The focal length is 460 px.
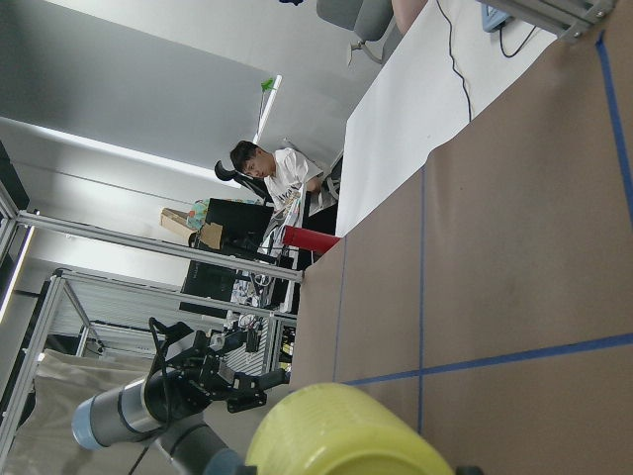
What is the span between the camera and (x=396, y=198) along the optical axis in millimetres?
1005

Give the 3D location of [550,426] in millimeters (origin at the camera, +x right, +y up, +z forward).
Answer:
(249, -203, 487)

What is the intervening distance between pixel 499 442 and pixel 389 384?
30.9cm

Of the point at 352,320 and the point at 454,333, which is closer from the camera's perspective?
the point at 454,333

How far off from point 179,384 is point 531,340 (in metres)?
0.43

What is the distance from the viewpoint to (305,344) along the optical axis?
140.9 cm

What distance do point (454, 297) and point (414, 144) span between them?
612 millimetres

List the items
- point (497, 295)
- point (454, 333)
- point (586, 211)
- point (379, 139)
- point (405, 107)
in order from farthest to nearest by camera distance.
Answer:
point (379, 139), point (405, 107), point (454, 333), point (497, 295), point (586, 211)

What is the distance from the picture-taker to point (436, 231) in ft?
2.64

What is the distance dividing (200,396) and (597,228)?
1.652 feet

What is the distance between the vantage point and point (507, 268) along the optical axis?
60.7 cm

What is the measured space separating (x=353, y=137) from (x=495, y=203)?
1.14 m

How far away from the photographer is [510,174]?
2.117ft

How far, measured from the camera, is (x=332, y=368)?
1.14 meters

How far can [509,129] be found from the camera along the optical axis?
2.192ft

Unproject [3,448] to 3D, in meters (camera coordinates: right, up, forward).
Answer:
(-1.134, -0.768, 1.638)

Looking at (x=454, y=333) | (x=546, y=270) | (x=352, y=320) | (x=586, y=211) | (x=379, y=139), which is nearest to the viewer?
(x=586, y=211)

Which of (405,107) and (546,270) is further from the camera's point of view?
(405,107)

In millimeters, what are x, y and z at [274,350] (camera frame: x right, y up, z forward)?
(-197, -524, 2089)

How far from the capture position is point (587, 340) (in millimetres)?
467

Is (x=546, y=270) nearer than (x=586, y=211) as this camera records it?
No

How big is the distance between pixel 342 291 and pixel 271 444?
103.1 centimetres

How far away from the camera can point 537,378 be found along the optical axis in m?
0.52
